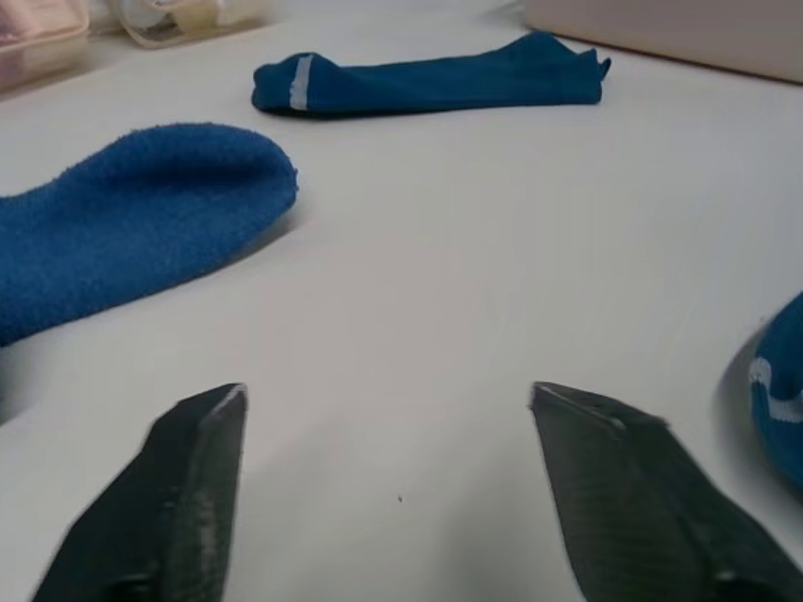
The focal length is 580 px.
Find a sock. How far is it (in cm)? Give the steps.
Location: (534, 71)
Edge pixels: (255, 84), (609, 65)
Apparent size = √((609 - 255)² + (84 - 65)²) = 355 px
Actual size ≈ 20.9 cm
Distance from the camera = focal length × actual size / apparent size = 580 × 20.9 / 355 = 34.1 cm
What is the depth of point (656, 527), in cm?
6.1
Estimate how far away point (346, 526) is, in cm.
12.1
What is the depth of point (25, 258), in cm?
19.2
